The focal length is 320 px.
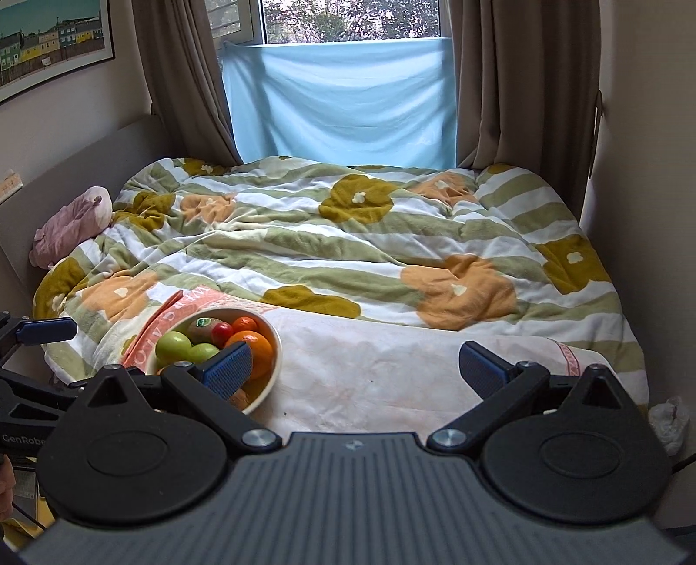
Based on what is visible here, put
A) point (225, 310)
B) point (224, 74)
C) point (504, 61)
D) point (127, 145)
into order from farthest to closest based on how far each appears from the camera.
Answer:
point (224, 74)
point (127, 145)
point (504, 61)
point (225, 310)

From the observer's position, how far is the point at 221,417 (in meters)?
0.064

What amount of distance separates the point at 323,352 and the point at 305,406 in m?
0.084

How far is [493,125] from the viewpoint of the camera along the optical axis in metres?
1.032

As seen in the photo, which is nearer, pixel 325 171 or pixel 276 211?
pixel 276 211

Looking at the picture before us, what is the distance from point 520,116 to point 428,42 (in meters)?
0.534

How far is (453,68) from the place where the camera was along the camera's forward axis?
1182 millimetres

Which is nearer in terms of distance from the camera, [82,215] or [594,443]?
[594,443]

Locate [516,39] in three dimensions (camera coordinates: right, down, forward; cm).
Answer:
(58.3, -80.6, 82.2)

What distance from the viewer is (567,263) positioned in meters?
0.746

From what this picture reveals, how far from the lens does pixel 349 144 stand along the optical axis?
1519 mm

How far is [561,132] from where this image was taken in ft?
3.411

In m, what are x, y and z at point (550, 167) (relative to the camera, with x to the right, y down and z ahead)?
(0.849, -0.427, 1.146)

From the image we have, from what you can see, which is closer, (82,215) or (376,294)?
(376,294)

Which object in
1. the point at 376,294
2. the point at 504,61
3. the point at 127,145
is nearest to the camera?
the point at 376,294

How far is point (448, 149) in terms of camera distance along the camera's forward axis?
56.03 inches

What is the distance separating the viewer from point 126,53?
110.1 cm

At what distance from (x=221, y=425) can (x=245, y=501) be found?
2.4 cm

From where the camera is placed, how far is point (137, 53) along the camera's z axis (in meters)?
1.168

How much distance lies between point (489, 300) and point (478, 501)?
72.0 centimetres

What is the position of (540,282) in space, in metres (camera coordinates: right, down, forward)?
(0.471, 0.038, 0.711)

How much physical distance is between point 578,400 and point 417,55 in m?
1.503

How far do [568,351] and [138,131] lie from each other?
183.3cm
